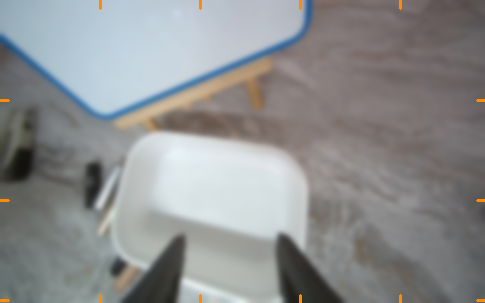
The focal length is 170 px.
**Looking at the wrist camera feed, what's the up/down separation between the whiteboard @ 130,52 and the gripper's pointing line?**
up 9.4 cm

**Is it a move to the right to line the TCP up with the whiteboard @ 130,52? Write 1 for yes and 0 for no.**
0

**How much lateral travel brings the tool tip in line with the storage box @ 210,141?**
left 3.6 cm

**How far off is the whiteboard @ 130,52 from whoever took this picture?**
18.8 cm

